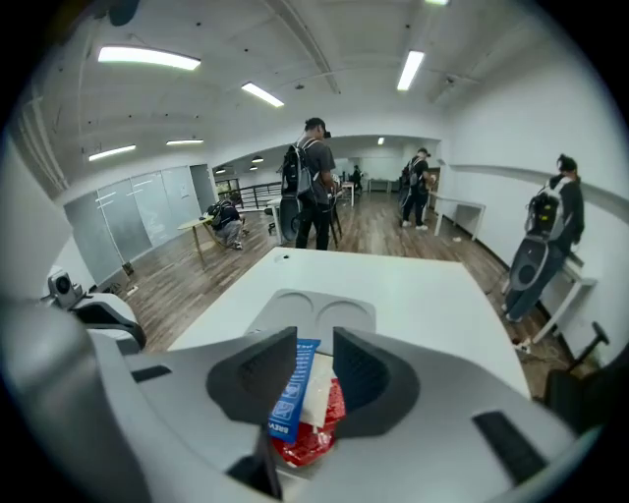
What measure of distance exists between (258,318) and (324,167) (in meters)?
1.245

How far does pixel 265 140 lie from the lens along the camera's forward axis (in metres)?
3.574

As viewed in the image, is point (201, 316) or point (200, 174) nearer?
point (201, 316)

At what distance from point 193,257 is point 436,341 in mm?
3336

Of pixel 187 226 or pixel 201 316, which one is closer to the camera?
pixel 201 316

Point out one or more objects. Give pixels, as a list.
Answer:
- red packet (311,436)

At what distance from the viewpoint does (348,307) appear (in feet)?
0.790

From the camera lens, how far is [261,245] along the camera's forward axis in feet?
8.382

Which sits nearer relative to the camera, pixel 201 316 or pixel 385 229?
pixel 201 316

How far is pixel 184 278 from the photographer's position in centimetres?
178.7

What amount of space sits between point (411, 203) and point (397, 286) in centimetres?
294.5

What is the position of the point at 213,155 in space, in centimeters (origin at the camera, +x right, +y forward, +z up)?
(-364.4, 409.2, 348.2)

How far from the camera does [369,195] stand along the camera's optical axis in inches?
214.74

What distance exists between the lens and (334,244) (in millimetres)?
2343

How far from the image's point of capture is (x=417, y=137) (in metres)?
2.659

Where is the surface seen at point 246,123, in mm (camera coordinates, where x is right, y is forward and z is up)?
(-2063, 3299, 3849)

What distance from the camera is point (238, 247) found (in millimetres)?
2503

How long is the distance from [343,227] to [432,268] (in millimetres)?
2595
